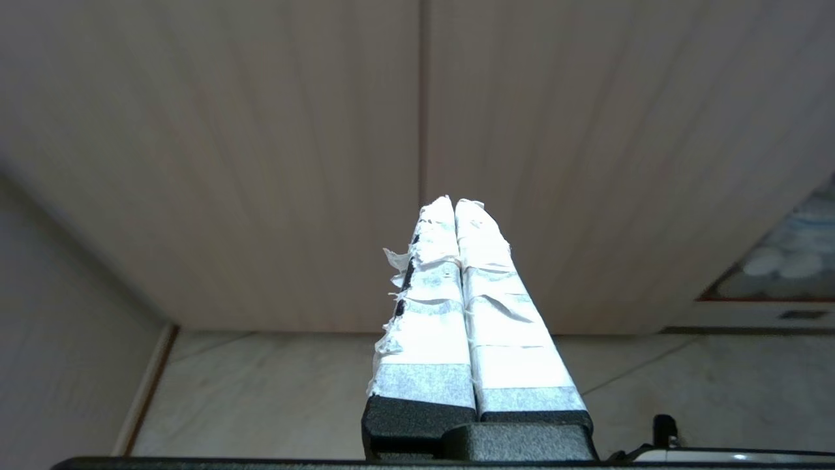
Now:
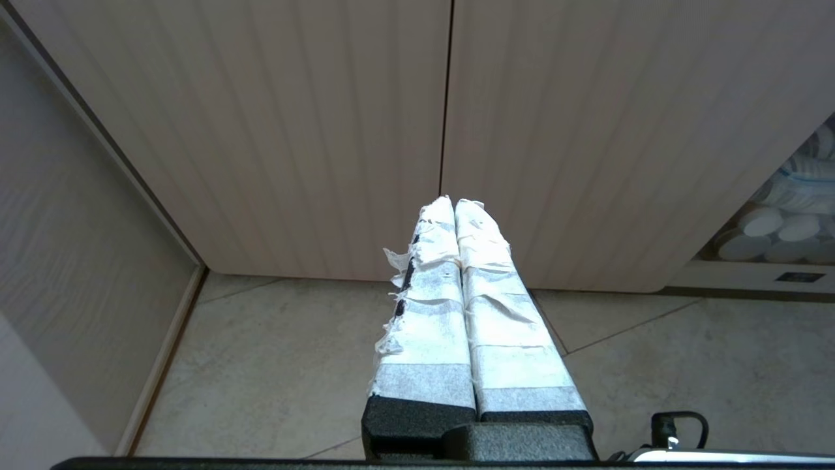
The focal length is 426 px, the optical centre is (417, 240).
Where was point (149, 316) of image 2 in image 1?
[112, 385]
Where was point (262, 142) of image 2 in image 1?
[223, 209]
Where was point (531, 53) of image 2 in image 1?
[516, 117]
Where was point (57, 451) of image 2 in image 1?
out of view
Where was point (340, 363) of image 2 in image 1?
[323, 424]
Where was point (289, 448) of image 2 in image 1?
out of view
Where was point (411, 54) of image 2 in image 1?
[382, 121]
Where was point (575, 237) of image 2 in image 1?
[568, 287]
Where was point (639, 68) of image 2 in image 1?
[635, 129]
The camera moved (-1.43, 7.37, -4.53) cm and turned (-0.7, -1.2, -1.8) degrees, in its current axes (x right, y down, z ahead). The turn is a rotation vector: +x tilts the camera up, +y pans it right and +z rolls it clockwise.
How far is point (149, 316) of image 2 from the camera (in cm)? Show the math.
Same point in image 1: (112, 385)
Lens distortion: small
Without the rotation = (112, 385) rotated by (0.7, 1.2, 1.8) degrees = (122, 368)
Parallax in y = 368 - 316 = 52 px
Pixels from centre = 368 - 240 = 128 px
Depth = (focal length * move down - pixels from centre * move ahead) / parallax = (426 * 7.37 - 128 * (-4.53)) / 52 = (3139.62 - (-579.84)) / 52 = 3719.46 / 52 = 71.5 cm
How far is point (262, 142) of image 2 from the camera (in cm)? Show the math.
Same point in image 1: (223, 209)
Lens distortion: small
Without the rotation = (223, 209) rotated by (0.7, 1.2, 1.8) degrees = (235, 198)
Parallax in y = 198 - 142 = 56 px
Pixels from centre = 198 - 240 = -42 px
Depth = (focal length * move down - pixels from centre * move ahead) / parallax = (426 * 7.37 - (-42) * (-4.53)) / 56 = (3139.62 - 190.26) / 56 = 2949.36 / 56 = 52.7 cm
